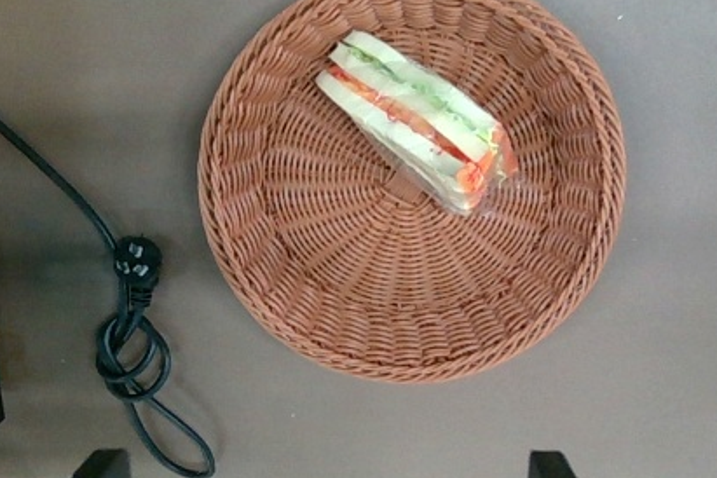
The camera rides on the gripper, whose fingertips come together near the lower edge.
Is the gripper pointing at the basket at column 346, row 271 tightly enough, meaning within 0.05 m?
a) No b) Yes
b
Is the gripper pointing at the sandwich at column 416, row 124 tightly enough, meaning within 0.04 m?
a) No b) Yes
a
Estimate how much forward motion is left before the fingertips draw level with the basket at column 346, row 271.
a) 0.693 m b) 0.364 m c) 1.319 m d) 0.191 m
b
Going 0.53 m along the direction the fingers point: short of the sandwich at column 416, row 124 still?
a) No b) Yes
a
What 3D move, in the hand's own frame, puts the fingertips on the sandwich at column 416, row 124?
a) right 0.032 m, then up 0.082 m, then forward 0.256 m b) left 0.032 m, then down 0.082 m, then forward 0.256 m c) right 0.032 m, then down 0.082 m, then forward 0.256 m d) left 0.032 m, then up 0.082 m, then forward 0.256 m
a
